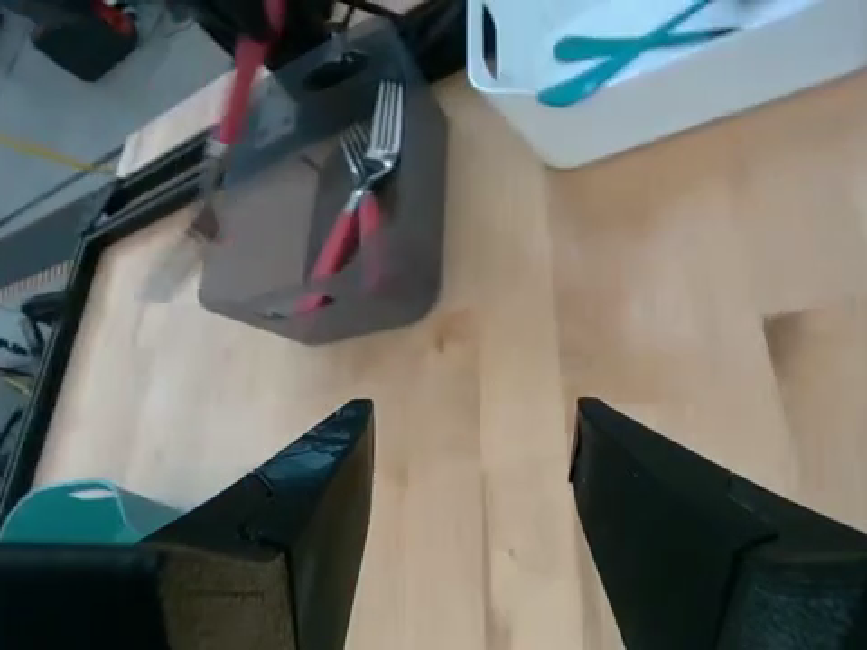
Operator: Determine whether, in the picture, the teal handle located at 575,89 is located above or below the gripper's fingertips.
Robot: above
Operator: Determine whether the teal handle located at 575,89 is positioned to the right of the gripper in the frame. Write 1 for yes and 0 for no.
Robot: 1
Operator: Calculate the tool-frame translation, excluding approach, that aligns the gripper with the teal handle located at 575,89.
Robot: 6.9cm to the right, 6.9cm up
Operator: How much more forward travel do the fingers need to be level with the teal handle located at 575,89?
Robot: roughly 21.3cm
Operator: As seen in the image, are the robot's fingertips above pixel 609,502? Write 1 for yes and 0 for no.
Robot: 1
